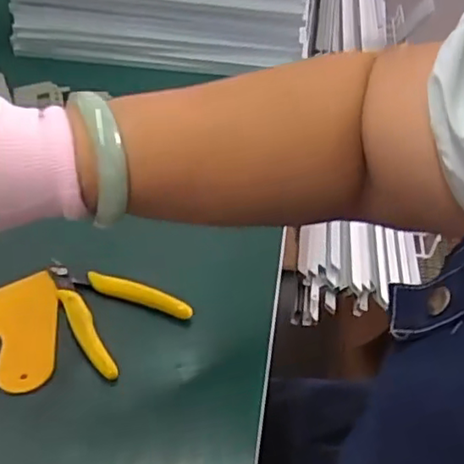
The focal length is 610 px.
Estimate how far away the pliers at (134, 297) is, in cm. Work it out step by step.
Opposite edges: (48, 268), (193, 314)
Physical size across the line of sight ≈ 11.6 cm
Apparent size = √((193 - 48)² + (314 - 268)²) = 152 px
Depth = focal length × physical size / apparent size = 610 × 11.6 / 152 = 46.6 cm
